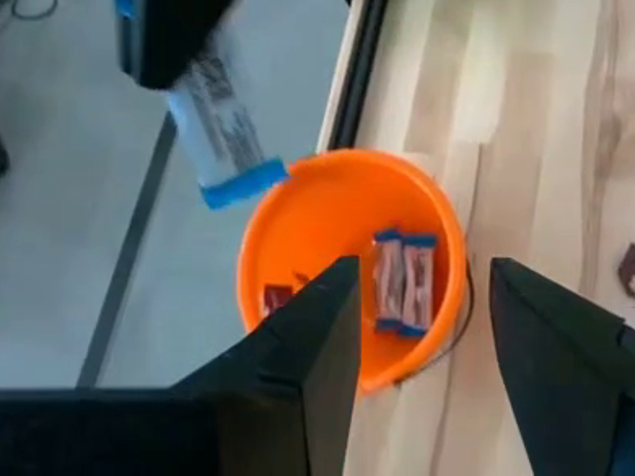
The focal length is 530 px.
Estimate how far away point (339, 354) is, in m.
0.076
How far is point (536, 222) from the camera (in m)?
0.455
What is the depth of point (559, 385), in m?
0.075
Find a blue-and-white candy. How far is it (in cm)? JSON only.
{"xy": [222, 134], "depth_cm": 18.6}
